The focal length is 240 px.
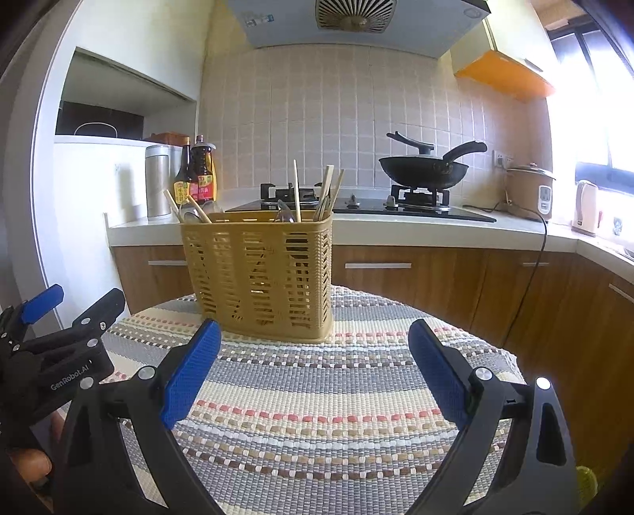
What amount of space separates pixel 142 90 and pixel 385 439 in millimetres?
1165

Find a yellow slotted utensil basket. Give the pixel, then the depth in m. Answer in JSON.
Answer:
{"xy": [262, 277], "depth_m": 0.264}

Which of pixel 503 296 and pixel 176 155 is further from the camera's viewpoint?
pixel 176 155

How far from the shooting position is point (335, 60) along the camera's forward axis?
836 mm

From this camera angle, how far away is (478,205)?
101.9cm

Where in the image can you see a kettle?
[585, 208]

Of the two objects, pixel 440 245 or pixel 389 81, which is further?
pixel 389 81

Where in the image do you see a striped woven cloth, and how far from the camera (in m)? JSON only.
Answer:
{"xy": [317, 396], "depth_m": 0.205}

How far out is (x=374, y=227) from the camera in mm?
467

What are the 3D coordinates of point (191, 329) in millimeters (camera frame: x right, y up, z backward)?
(-177, -100, -304)

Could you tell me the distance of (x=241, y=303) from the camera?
283mm

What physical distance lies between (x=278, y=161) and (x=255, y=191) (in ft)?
0.544

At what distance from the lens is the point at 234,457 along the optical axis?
0.449 feet

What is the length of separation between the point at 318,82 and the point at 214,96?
0.488 meters

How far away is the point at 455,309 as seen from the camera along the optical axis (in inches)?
21.64

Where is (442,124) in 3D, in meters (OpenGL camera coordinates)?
(0.591, 0.628, -0.909)

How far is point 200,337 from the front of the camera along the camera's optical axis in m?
0.093

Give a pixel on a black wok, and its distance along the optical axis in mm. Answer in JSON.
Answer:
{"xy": [426, 168], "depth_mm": 625}

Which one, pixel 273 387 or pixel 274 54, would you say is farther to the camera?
pixel 274 54

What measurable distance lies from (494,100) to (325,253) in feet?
4.531

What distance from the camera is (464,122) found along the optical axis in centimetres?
89.4

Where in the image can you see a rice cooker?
(531, 190)
